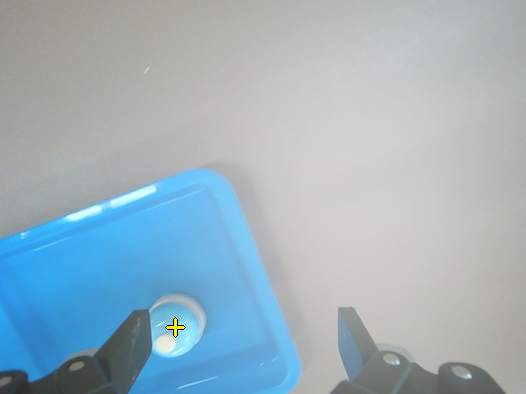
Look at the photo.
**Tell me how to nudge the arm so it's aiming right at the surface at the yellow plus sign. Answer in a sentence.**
The move is 8 centimeters to the left and 9 centimeters down.

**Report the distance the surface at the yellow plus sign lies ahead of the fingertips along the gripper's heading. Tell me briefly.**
Approx. 15 centimeters.

